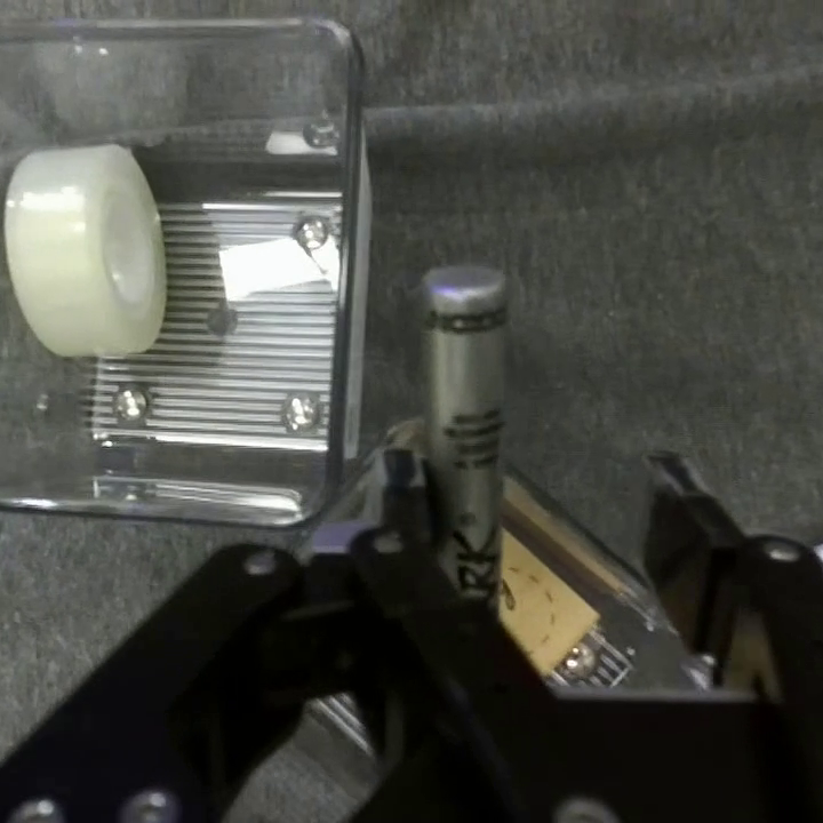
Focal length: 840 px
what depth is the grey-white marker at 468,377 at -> 14 cm
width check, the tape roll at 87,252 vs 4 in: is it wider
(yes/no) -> No
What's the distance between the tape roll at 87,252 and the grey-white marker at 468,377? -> 11 cm
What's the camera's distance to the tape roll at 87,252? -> 20 cm
